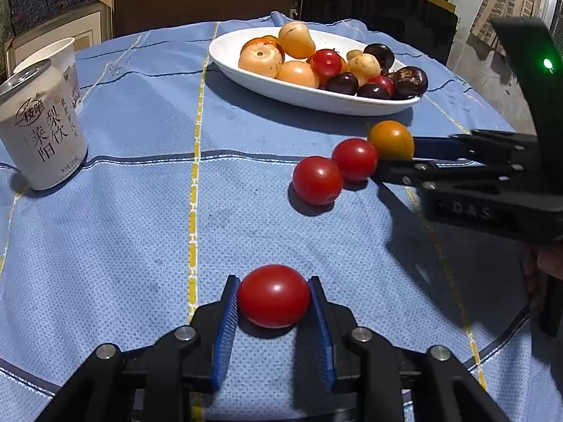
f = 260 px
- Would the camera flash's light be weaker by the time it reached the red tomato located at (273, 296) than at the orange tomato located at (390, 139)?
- No.
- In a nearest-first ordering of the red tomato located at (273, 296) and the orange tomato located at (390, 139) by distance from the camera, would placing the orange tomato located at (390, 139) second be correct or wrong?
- Correct.
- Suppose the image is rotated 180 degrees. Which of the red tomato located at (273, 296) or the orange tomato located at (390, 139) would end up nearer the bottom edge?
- The orange tomato.
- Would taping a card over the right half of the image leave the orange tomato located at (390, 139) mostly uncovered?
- No.
